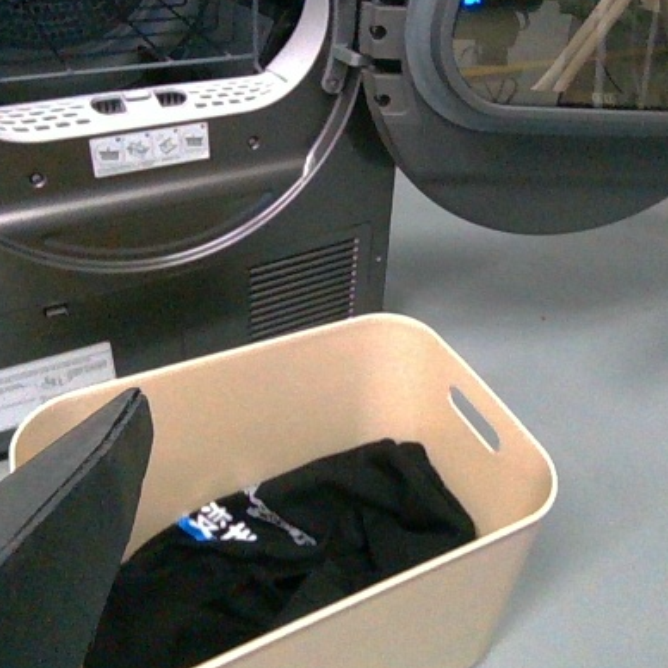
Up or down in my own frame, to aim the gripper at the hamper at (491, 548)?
down

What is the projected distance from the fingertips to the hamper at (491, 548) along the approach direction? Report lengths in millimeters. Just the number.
218

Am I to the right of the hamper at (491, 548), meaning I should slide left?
no

